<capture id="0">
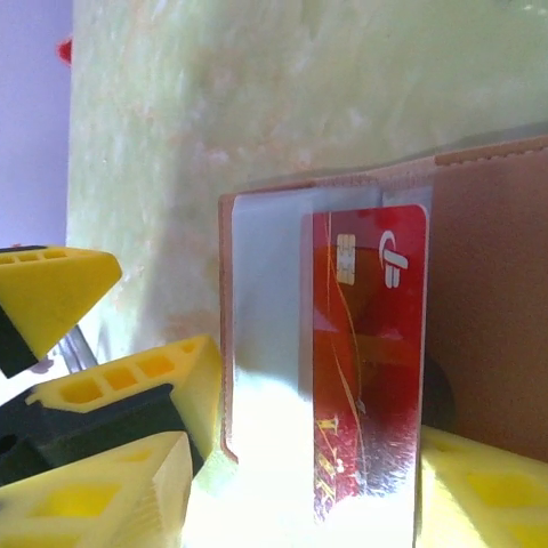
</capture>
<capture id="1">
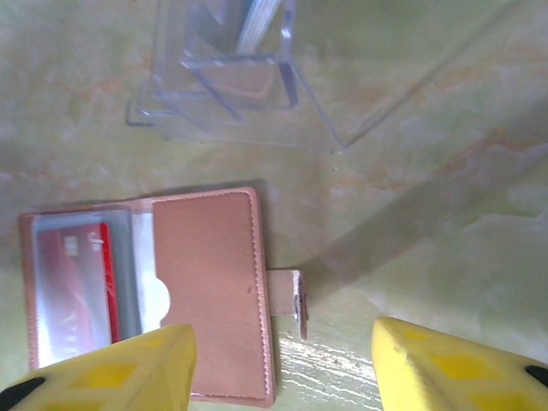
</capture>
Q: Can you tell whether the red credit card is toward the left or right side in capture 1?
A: left
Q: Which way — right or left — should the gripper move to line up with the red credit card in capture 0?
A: right
